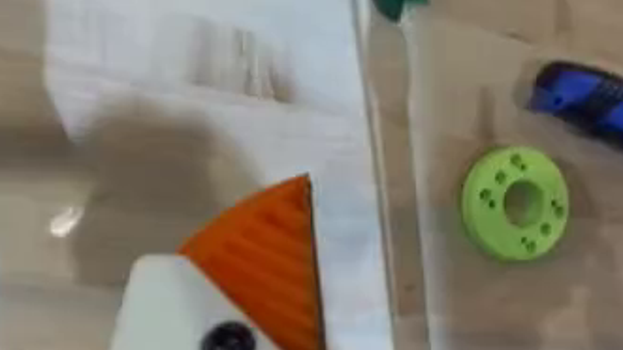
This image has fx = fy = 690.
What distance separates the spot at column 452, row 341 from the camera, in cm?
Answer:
50.8 centimetres
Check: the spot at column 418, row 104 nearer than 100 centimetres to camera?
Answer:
yes
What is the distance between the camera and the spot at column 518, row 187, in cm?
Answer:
52.6 centimetres
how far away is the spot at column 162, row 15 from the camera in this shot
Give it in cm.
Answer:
45.4 centimetres
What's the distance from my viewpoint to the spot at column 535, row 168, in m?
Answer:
0.517 metres
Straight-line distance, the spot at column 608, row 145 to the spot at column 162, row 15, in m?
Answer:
0.366 metres
